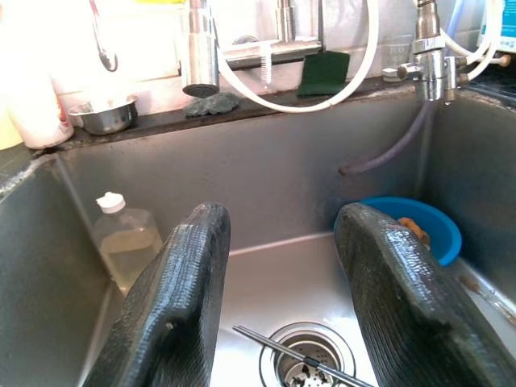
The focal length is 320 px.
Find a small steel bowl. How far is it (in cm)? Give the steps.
Pixel: (108, 121)
Edges: (78, 121), (136, 112)
Span in the image = √((136 − 78)² + (121 − 112)²) = 59 px
True span ≈ 7.1 cm
Distance = focal length × true span ÷ span in the image = 320 × 7.1 ÷ 59 = 38.5 cm
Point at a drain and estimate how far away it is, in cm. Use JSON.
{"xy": [314, 340], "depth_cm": 39.0}
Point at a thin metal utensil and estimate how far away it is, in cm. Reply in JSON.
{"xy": [251, 334], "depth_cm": 40.6}
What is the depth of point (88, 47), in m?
0.410
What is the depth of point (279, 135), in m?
0.438
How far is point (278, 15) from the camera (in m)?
0.394
